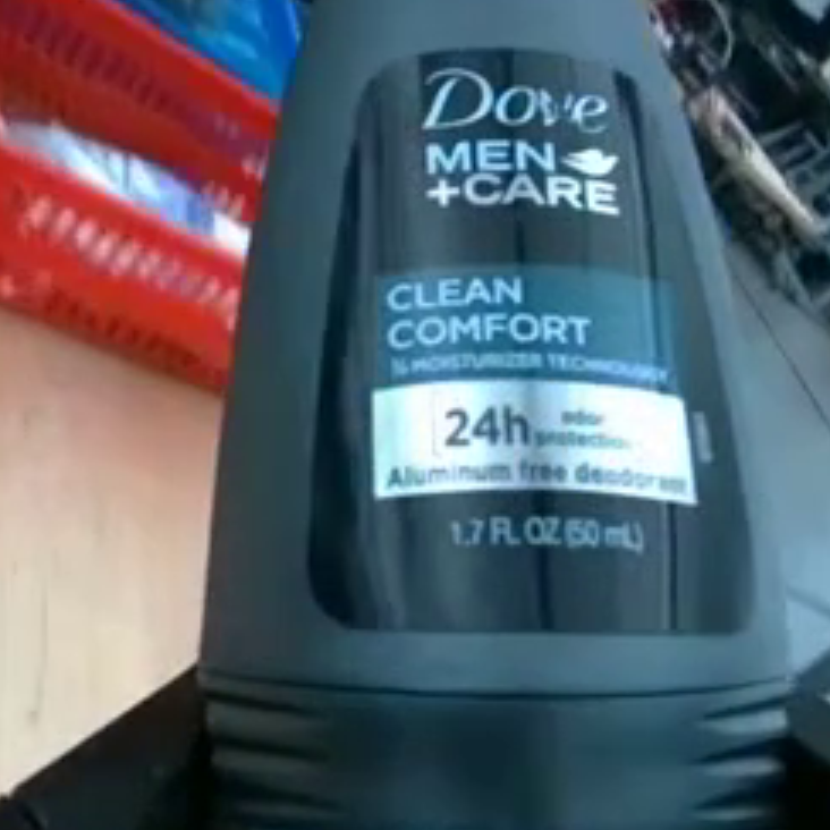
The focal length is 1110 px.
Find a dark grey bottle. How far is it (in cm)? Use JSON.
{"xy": [498, 648], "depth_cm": 7.8}
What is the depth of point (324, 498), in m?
0.084
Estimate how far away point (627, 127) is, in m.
0.091
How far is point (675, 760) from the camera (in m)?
0.078
